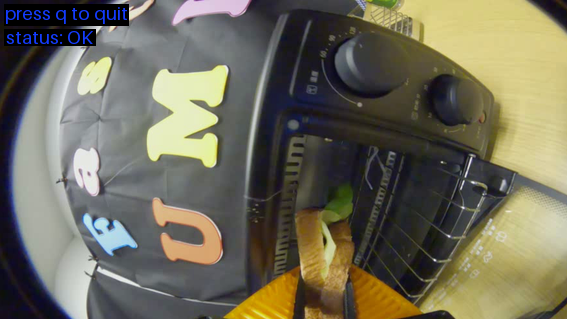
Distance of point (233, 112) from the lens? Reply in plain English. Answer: Seen from the camera, point (233, 112) lies at a depth of 62.7 cm.
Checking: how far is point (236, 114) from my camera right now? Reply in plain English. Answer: Point (236, 114) appears at a camera distance of 62.7 cm.
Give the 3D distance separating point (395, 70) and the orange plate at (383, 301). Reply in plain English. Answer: The distance separating point (395, 70) and the orange plate at (383, 301) is roughly 12.7 cm.
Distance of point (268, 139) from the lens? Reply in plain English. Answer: The camera's distance to point (268, 139) comes out to 9.4 cm.
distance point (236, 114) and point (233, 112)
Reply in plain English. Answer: A straight line from point (236, 114) to point (233, 112) would be 1.7 cm long.
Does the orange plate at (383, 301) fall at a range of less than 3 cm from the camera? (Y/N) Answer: N
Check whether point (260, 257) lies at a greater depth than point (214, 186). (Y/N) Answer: N
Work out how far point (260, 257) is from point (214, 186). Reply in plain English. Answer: The distance of point (260, 257) from point (214, 186) is about 60.7 cm.
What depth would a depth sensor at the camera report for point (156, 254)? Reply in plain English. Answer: The image puts point (156, 254) at a depth of 73.4 cm.
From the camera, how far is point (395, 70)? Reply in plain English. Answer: Point (395, 70) appears at a camera distance of 7.9 cm.
